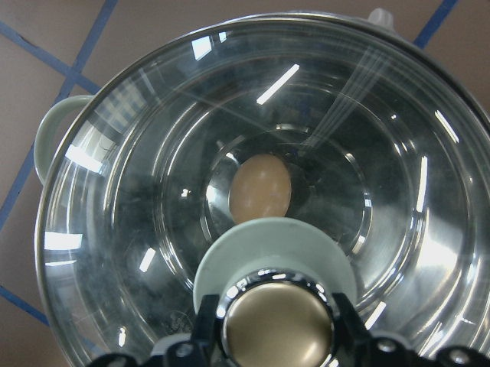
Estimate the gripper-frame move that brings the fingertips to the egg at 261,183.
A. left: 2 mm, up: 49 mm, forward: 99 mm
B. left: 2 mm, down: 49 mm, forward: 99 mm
A
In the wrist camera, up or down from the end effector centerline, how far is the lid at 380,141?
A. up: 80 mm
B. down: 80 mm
A
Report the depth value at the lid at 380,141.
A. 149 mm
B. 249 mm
B
